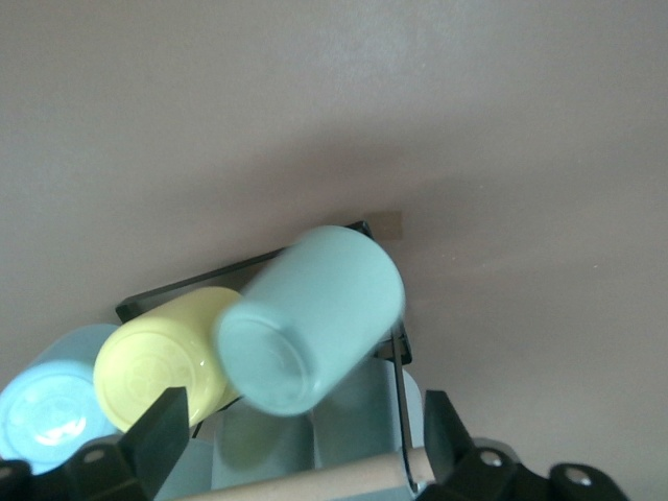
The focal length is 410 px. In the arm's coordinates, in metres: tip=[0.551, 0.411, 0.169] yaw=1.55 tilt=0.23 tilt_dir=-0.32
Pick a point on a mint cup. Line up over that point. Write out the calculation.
Mint cup: pixel (308, 319)
Spot straight below the gripper: (313, 377)
Offset right in the picture ~ -0.003 m
Offset up in the picture ~ 0.022 m
Picture right, in the arm's axes = (cos(yaw), sin(yaw)) = (cos(1.55), sin(1.55)) = (0.021, 1.000)
Picture up, in the arm's axes = (-sin(yaw), cos(yaw)) = (-1.000, 0.021)
Move = offset right * picture right + offset up * picture up = -0.003 * (0.021, 1.000) + 0.022 * (-1.000, 0.021) = (-0.022, -0.003) m
Target = tip + move = (0.551, 0.411) + (-0.022, -0.003) = (0.529, 0.408) m
Length of the move = sqrt((-0.022)**2 + (-0.003)**2) = 0.022 m
Already lined up (within 0.02 m)? 0.022 >= 0.02, so no
